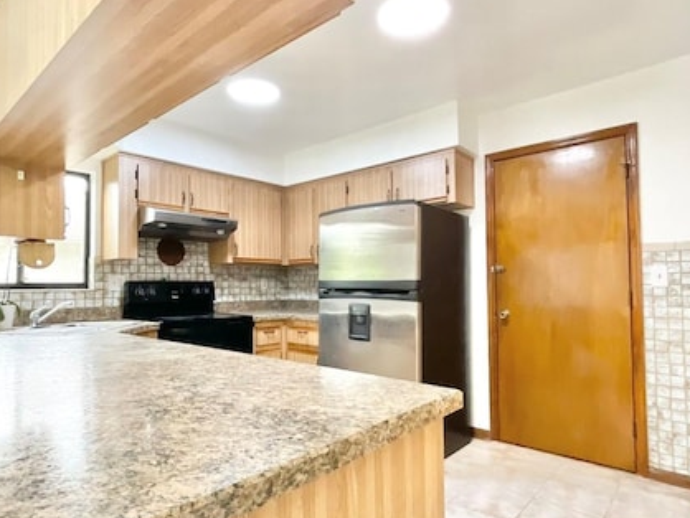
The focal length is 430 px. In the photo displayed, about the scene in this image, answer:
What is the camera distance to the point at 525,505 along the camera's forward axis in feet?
7.05

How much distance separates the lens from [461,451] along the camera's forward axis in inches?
114

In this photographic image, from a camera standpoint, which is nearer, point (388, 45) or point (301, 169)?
point (388, 45)

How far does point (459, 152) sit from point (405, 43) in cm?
104

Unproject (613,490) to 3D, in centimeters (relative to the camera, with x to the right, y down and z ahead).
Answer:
(143, 125, 230)

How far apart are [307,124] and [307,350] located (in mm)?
1840

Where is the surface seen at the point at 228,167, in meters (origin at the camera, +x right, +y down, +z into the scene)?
(-1.02, -0.79, 3.74)

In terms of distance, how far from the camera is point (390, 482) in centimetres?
69

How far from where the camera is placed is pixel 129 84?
104 cm

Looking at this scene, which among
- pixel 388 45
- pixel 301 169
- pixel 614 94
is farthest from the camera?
pixel 301 169

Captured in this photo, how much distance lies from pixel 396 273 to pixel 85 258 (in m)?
2.23

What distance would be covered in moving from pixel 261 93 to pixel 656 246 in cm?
253

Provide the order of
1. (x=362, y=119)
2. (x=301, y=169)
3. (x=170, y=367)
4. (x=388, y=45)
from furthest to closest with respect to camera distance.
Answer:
(x=301, y=169) > (x=362, y=119) > (x=388, y=45) > (x=170, y=367)

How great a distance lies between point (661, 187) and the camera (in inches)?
99.7

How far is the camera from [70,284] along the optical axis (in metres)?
2.97

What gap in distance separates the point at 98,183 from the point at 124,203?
366 millimetres

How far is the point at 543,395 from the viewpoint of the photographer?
2.85 metres

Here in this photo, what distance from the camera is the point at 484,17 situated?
6.78ft

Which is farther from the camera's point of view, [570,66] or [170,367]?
[570,66]

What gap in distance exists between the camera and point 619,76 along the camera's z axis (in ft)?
8.84

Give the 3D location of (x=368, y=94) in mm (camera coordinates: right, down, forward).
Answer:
(151, -1075, 2884)

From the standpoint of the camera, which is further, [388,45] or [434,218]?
[434,218]

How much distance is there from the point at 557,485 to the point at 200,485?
2557 mm
